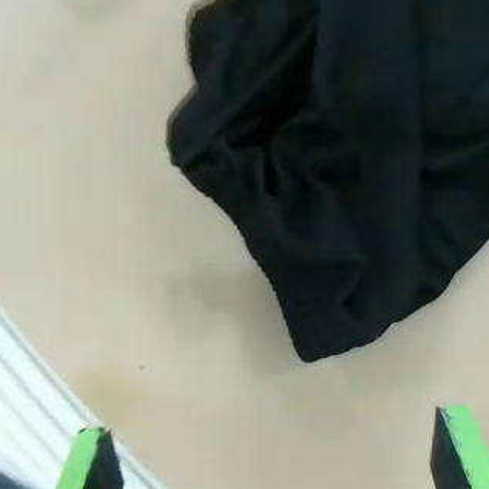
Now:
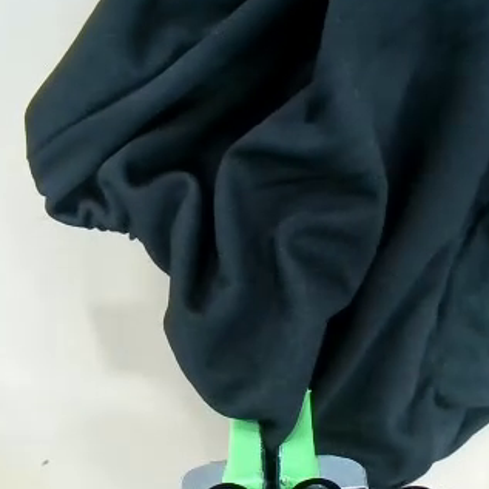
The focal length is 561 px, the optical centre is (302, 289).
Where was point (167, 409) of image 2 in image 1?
[226, 317]
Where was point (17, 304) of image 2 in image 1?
[133, 252]
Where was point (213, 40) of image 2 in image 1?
[251, 84]
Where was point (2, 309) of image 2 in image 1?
[122, 256]
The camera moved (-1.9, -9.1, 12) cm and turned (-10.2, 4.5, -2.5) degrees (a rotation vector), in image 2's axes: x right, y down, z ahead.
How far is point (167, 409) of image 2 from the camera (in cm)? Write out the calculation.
Same point in image 1: (226, 317)
Lens distortion: small
Without the rotation = (226, 317) rotated by (10.2, -4.5, 2.5) degrees = (181, 212)
Shift in y = 212 - 409 = -197 px
Pixels from centre = 212 - 289 = -77 px
Depth = (focal length * move down - pixels from centre * move ahead) / shift = (561 * (-9.1) - (-77) * 12) / (-197) = (-5105.1 - (-924)) / (-197) = -4181.1 / (-197) = 21.2 cm
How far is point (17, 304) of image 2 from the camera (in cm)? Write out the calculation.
Same point in image 1: (133, 252)
Lens distortion: too large to triangulate
Estimated depth: about 19.1 cm
